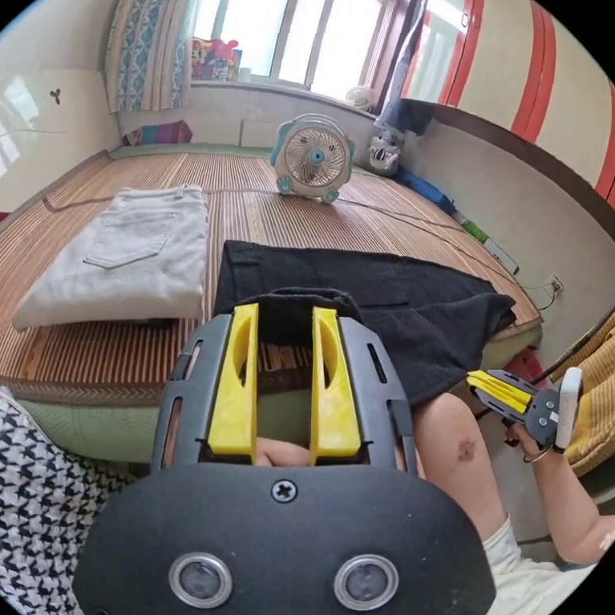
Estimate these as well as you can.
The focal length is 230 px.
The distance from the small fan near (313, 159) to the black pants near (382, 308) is 66.6cm.
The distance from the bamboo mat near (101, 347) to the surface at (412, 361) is 58.5cm.
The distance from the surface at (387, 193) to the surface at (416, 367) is 133.5cm.
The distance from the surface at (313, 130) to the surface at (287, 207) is 35.2cm.
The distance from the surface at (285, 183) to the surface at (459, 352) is 82.8cm.
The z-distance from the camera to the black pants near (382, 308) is 52.9cm.
